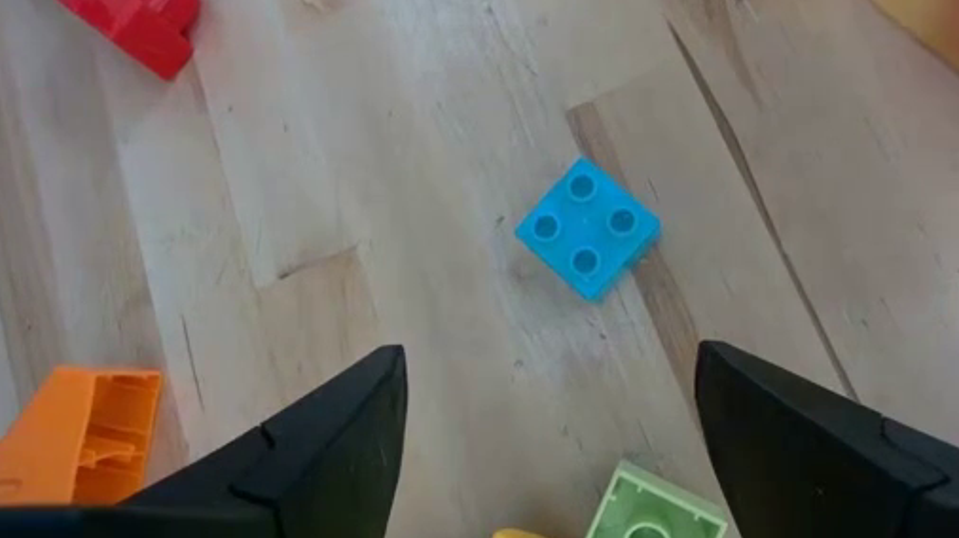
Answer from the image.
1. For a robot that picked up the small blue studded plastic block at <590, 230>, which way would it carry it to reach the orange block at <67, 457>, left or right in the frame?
left
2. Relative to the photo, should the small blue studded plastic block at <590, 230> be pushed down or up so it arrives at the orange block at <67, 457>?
down
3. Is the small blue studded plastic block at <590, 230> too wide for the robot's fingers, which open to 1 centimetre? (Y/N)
Y
